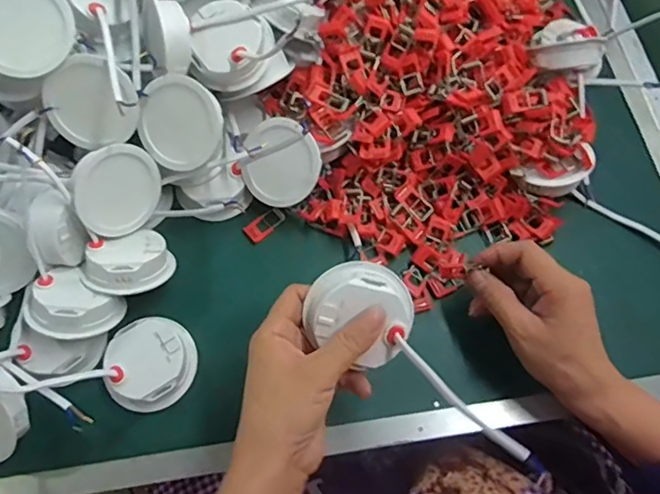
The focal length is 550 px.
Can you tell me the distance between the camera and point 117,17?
430 millimetres

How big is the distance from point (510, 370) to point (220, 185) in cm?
28.4

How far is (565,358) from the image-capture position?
0.380m

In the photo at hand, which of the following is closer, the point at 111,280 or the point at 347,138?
the point at 111,280

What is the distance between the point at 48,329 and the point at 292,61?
0.967 ft

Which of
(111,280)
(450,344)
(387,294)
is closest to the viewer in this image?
(387,294)

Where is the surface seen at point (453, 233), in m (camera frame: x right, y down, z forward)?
(0.107, -0.012, 0.480)

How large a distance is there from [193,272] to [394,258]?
0.559 ft

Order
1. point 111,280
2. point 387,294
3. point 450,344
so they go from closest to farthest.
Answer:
point 387,294
point 111,280
point 450,344

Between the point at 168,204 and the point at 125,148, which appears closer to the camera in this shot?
the point at 125,148

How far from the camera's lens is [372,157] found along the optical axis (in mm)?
463

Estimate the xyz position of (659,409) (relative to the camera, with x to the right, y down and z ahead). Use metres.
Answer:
(0.224, 0.110, 0.386)

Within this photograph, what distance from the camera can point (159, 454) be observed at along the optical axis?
415mm

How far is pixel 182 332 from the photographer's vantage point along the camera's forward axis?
0.440m

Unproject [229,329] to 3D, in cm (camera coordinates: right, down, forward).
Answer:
(-8.3, 6.8, 45.0)

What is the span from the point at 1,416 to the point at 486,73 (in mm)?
457

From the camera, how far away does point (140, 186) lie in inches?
17.12

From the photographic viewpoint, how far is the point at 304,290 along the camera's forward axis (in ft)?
1.209

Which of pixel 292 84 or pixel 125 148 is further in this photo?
pixel 292 84

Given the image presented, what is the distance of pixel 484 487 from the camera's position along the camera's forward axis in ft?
1.414

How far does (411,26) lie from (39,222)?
33.8cm

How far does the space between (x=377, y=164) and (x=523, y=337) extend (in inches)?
7.11

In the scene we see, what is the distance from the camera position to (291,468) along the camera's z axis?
1.063 ft
